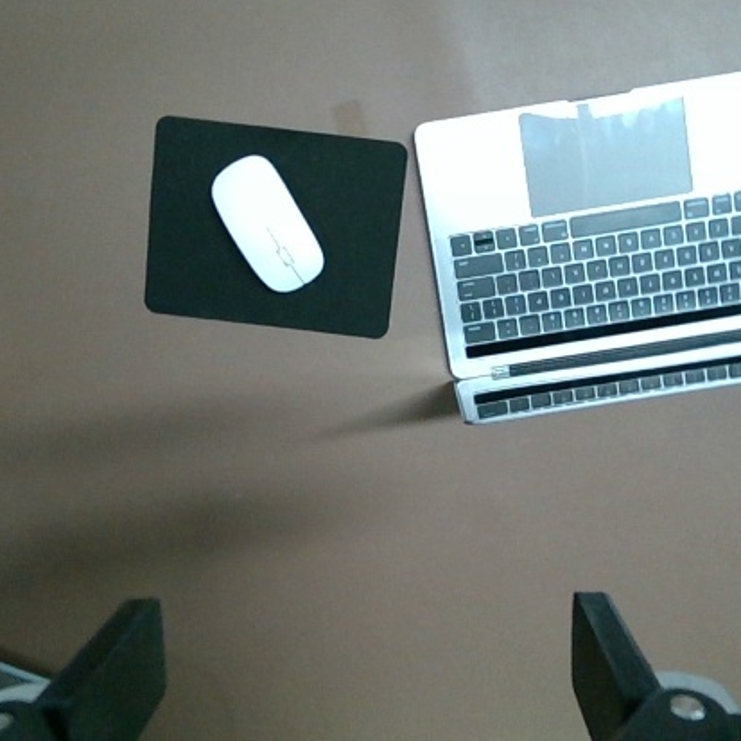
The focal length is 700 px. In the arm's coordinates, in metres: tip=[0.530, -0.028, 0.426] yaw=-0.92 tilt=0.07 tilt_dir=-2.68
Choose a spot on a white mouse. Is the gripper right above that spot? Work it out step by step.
White mouse: pixel (262, 219)
Spot straight below the gripper: (409, 341)
Error right in the image ≈ -0.115 m
Error up in the image ≈ 0.104 m
Image right, in the arm's axes = (cos(yaw), sin(yaw)) = (cos(-0.92), sin(-0.92)) = (0.606, -0.796)
Image up, in the arm's axes = (-sin(yaw), cos(yaw)) = (0.796, 0.606)
Move = error right × image right + error up × image up = -0.115 × (0.606, -0.796) + 0.104 × (0.796, 0.606) = (0.013, 0.155) m
Goal = tip + move = (0.530, -0.028) + (0.013, 0.155) = (0.543, 0.127) m
Distance to move = √(0.013² + 0.155²) = 0.156 m
Lined up (within 0.02 m)? 0.156 ≥ 0.02, so no
